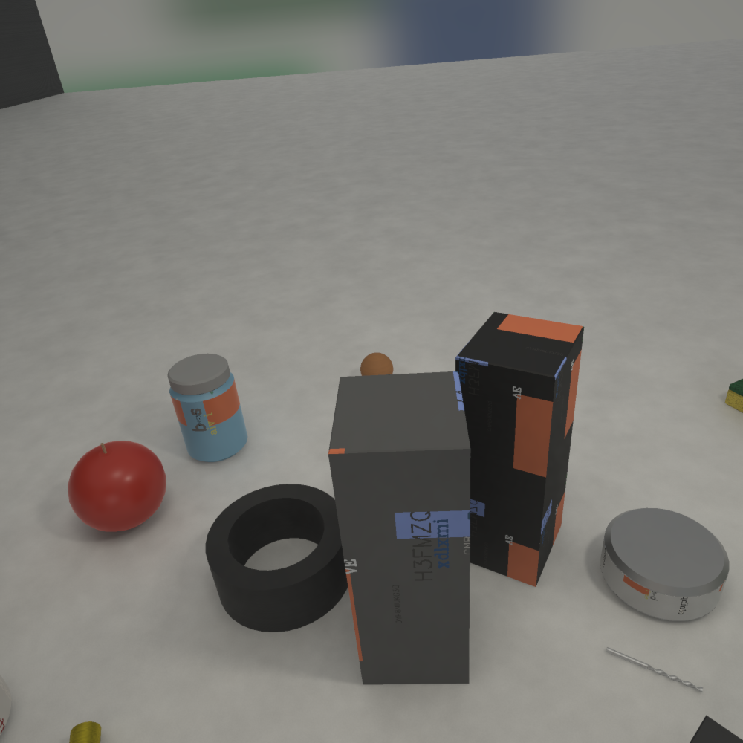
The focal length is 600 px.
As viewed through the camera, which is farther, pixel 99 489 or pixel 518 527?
pixel 99 489

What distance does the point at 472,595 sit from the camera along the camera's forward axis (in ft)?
1.531

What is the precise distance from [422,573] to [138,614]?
10.19 inches

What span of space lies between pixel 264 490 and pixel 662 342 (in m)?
0.542

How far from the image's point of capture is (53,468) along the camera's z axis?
645mm

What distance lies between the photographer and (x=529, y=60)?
12.745ft

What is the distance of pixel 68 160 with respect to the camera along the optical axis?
7.171 feet

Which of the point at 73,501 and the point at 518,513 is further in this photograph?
the point at 73,501

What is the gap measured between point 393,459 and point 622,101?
2458 mm

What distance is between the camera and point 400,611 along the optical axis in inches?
14.55

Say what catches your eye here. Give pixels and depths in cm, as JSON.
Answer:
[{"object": "box", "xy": [405, 524], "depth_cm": 33.1}, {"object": "ball", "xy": [376, 365], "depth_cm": 70.8}]

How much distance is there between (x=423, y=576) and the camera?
353 millimetres

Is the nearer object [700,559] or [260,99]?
[700,559]

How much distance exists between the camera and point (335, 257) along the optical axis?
3.672 ft

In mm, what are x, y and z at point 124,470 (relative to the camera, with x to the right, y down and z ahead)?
(-214, 86, 522)

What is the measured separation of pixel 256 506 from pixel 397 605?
0.587ft

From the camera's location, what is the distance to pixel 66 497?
1.979 feet

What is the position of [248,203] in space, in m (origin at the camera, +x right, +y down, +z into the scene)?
(-0.304, -0.415, 1.490)
